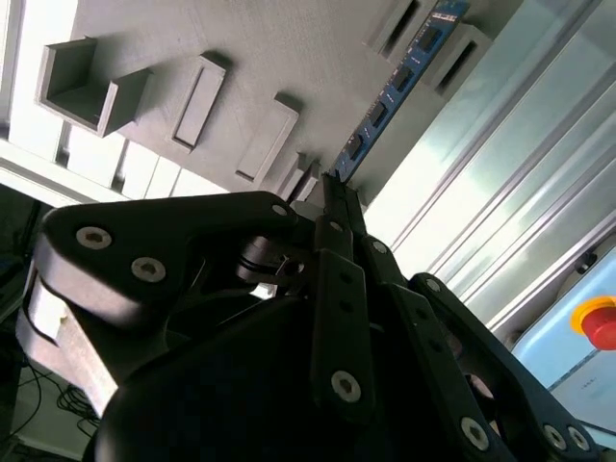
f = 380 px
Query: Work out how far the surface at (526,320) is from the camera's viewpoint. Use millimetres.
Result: approx. 317 millimetres
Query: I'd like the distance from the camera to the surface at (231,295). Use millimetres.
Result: approx. 104 millimetres
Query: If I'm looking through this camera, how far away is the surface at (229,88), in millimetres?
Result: approx. 228 millimetres
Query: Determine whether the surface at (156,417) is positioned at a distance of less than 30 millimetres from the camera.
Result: no
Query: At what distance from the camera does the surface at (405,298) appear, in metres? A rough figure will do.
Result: approx. 0.10 metres
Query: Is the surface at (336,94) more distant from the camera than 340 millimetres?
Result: no
